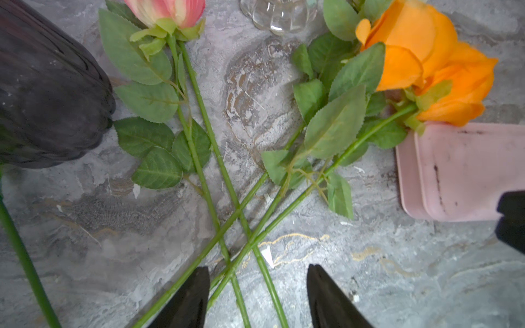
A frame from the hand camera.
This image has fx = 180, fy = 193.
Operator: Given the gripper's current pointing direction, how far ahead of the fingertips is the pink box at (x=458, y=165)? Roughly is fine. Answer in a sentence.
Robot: The gripper's remaining advance to be level with the pink box at (x=458, y=165) is 4 in.
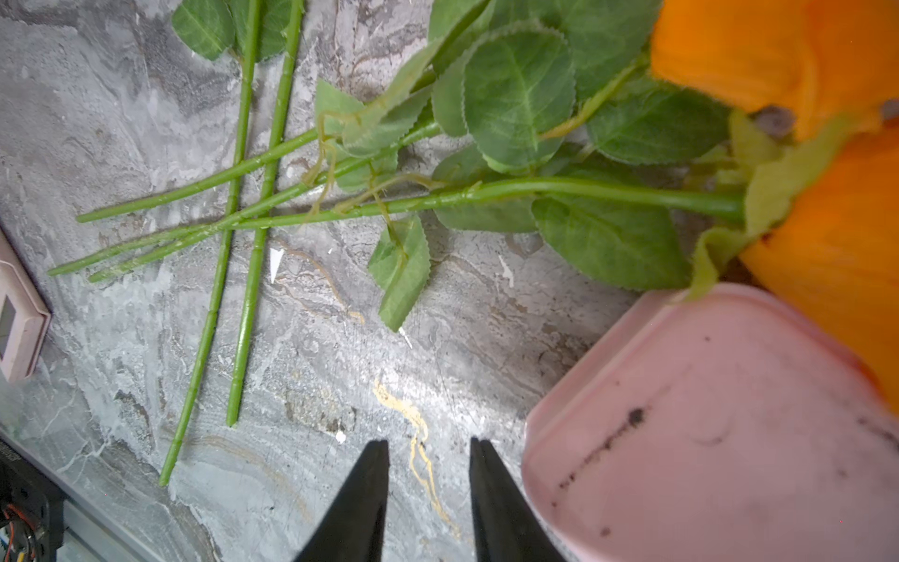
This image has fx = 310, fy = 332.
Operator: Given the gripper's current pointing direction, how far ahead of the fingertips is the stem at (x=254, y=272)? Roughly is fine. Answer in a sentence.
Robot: The gripper's remaining advance to be level with the stem at (x=254, y=272) is 4 in.
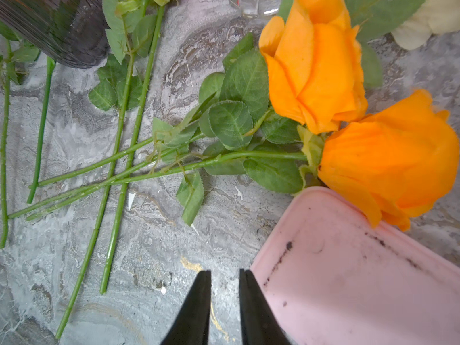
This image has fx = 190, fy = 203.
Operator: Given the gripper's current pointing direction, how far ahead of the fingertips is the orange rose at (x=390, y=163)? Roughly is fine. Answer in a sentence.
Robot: The gripper's remaining advance to be level with the orange rose at (x=390, y=163) is 1 in.
